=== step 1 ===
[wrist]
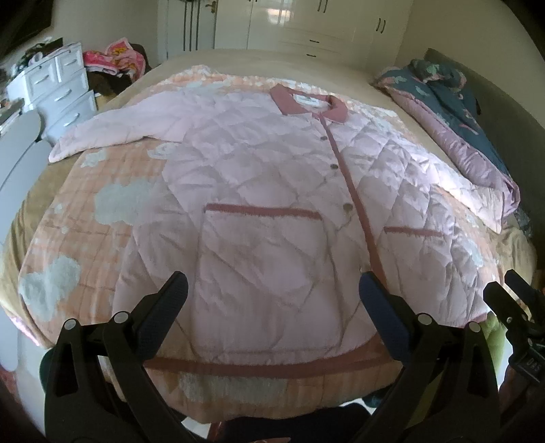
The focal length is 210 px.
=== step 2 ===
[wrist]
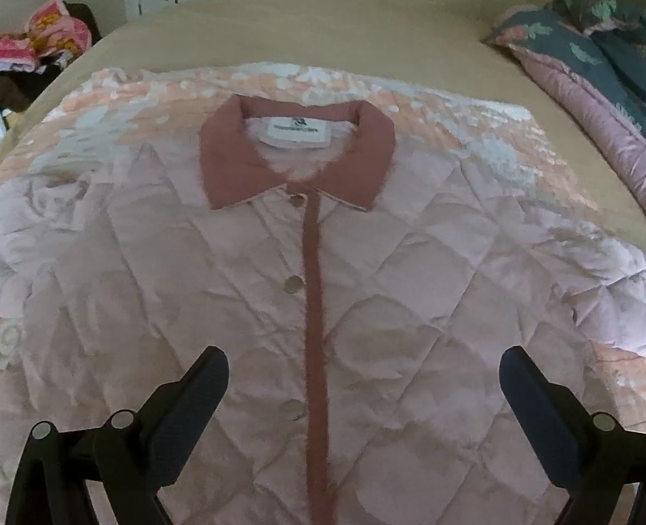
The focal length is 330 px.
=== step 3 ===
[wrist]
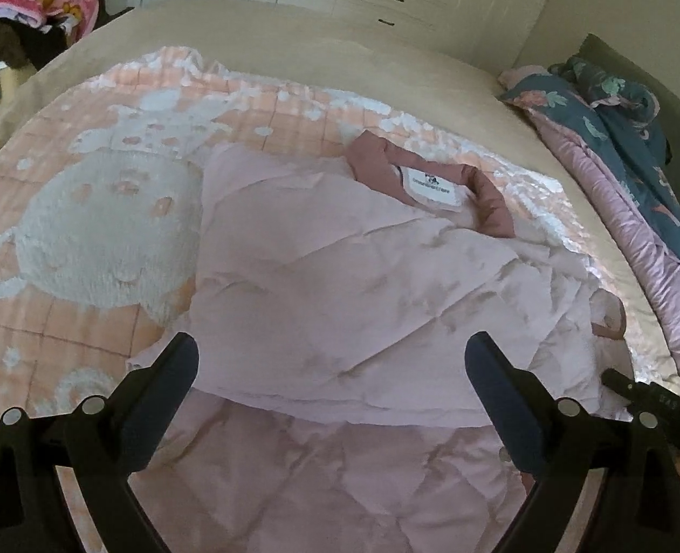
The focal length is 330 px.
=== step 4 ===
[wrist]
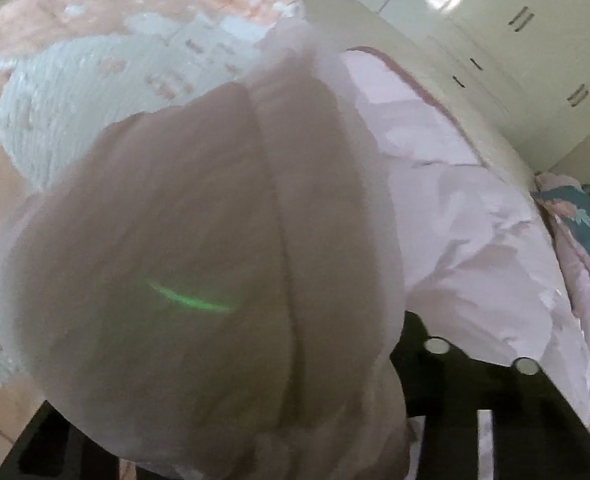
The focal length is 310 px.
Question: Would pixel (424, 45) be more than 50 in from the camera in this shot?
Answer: Yep

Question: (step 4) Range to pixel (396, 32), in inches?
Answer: 40.5

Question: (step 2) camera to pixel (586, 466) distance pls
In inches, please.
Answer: 1.8

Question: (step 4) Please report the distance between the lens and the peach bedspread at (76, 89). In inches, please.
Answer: 6.8

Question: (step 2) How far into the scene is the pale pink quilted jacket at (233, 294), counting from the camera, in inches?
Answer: 10.2

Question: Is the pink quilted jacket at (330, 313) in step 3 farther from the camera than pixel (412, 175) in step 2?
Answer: Nope

